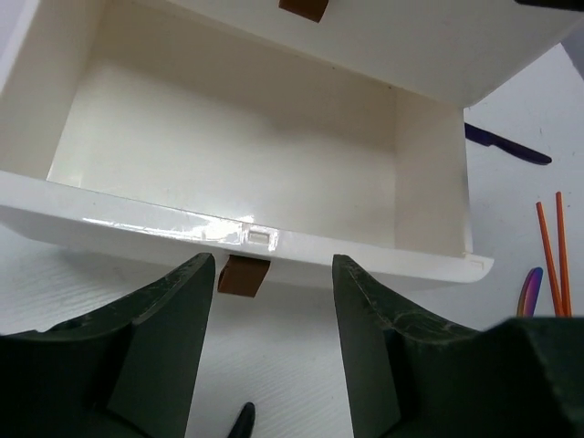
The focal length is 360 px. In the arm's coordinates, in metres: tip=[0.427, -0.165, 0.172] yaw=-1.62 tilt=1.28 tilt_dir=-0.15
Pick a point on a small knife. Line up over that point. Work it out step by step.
Small knife: pixel (479, 136)
Going straight down, the gripper lands at: (253, 278)
Error right in the image ≈ 0.308 m
Error up in the image ≈ 0.226 m
Image right, in the arm's axes = (cos(yaw), sin(yaw)) = (cos(-1.62), sin(-1.62)) = (-0.049, -0.999)
Image up, in the arm's axes = (-sin(yaw), cos(yaw)) = (0.999, -0.049)
Move = error right * image right + error up * image up = 0.308 * (-0.049, -0.999) + 0.226 * (0.999, -0.049) = (0.211, -0.319) m
Target = tip + move = (0.427, -0.165) + (0.211, -0.319) = (0.638, -0.484) m
Distance to move = sqrt(0.211^2 + (-0.319)^2) = 0.382 m
Lined up to begin with (within 0.02 m)? 0.382 >= 0.02, so no
